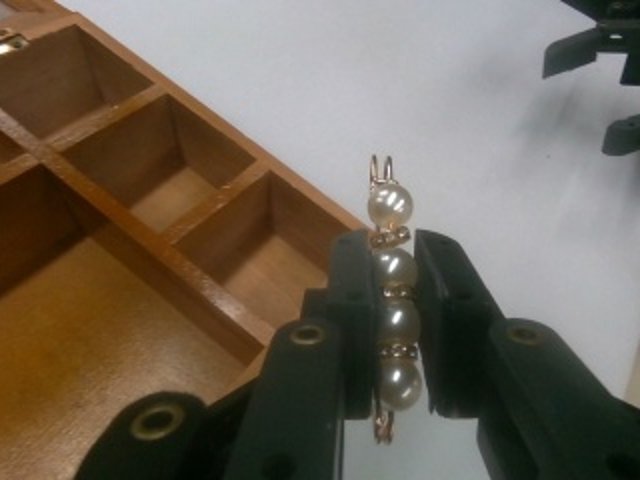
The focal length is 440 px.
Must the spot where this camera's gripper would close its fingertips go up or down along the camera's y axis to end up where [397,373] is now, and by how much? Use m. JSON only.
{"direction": "down", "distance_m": 0.017}

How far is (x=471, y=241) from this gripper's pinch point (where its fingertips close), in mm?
173

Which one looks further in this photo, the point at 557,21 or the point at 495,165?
the point at 557,21

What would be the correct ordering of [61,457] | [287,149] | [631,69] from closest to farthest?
[61,457], [287,149], [631,69]

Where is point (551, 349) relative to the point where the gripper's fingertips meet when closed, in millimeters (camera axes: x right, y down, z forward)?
(16, 8, -53)

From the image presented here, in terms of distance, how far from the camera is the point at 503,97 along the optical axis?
347 mm

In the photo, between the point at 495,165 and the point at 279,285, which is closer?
the point at 279,285

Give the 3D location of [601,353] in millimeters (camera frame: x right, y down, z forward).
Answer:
(166, 67, 243)

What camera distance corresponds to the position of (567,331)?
0.811 ft

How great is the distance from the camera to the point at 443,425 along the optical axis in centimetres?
20.8

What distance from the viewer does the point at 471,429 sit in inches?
8.22

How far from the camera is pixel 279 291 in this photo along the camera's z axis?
0.224 m

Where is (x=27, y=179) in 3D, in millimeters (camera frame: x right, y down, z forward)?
(-116, -24, 179)

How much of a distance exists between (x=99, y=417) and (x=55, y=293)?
60 mm

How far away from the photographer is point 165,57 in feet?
0.961

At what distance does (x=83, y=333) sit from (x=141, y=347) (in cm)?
2.5

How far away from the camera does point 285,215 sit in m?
0.219

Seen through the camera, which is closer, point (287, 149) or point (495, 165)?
point (287, 149)

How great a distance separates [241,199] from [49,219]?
86mm

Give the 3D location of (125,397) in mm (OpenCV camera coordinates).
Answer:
(-81, 66, 188)

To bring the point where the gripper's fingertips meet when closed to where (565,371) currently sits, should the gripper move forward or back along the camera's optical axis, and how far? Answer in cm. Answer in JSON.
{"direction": "back", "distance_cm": 5.8}

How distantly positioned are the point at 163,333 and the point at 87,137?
0.091 meters

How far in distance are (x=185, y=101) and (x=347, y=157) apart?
0.355 ft

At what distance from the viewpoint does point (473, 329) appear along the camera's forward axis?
0.236 feet

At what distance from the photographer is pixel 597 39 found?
0.284 meters

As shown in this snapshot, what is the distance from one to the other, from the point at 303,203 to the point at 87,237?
10.8cm

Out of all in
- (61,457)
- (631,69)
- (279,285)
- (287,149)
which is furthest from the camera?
(631,69)
